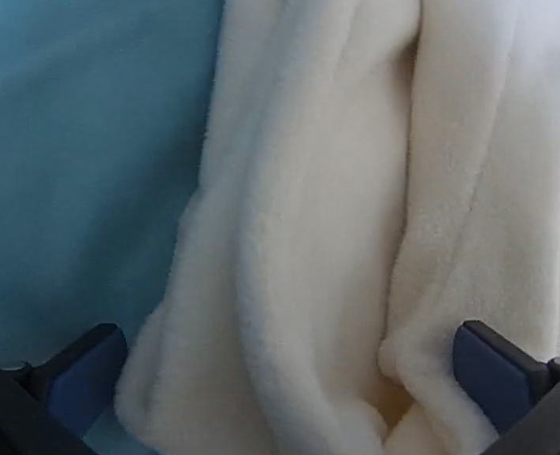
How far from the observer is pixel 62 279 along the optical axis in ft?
0.47

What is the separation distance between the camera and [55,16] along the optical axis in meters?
0.14

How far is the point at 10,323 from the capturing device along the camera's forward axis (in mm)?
129

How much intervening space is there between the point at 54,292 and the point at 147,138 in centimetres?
5.3

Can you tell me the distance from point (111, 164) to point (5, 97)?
0.04 meters

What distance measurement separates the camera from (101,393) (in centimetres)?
12.1

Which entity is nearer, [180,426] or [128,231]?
[180,426]

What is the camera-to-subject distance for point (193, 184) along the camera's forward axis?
18.1 centimetres

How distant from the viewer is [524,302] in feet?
0.45

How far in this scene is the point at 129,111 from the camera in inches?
6.36

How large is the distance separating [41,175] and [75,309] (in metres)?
0.04

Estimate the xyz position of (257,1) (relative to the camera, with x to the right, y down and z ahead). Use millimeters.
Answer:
(-8, -75, 186)

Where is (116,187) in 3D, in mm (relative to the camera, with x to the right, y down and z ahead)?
(-45, -11, 157)

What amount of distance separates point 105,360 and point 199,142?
0.272 feet

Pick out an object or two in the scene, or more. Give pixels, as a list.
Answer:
- cream fleece garment (405, 151)

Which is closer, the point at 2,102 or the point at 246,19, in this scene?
the point at 2,102

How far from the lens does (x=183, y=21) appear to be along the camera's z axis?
7.10 inches
